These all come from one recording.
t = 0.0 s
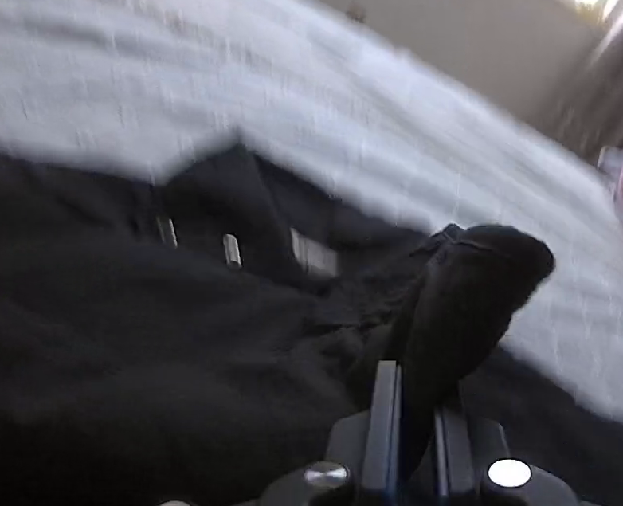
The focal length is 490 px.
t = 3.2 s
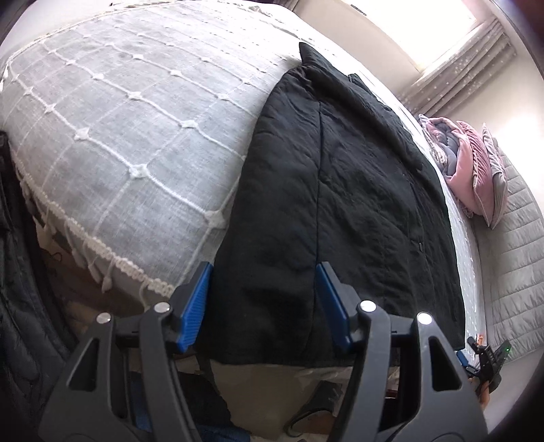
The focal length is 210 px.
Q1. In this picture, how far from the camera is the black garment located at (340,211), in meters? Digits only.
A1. 0.209

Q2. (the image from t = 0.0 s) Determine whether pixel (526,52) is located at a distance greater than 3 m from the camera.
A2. No.

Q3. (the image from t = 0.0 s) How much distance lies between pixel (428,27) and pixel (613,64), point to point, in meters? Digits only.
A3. 0.868

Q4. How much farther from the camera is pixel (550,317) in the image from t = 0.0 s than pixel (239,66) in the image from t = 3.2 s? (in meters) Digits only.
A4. 0.256

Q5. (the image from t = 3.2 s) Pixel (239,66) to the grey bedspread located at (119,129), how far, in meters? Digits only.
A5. 0.231

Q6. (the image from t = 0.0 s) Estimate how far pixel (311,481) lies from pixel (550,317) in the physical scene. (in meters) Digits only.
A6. 0.543

